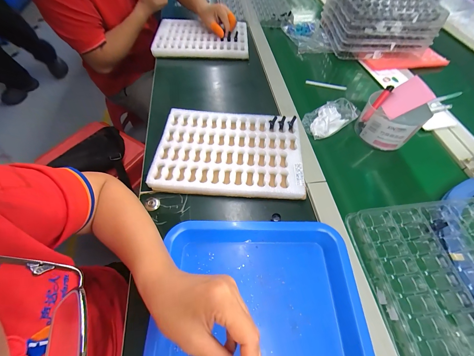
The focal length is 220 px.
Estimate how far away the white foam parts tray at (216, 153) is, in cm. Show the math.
Edge pixels: (147, 172), (305, 184)
Real size ≈ 31.3 cm
Apparent size = √((305 − 147)² + (184 − 172)²) = 158 px
Depth = focal length × real size ÷ apparent size = 220 × 31.3 ÷ 158 = 43.6 cm
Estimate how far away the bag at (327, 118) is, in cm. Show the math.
Edge pixels: (306, 132), (354, 104)
Real size ≈ 12.5 cm
Apparent size = √((354 − 306)² + (132 − 104)²) = 56 px
Depth = focal length × real size ÷ apparent size = 220 × 12.5 ÷ 56 = 49.1 cm
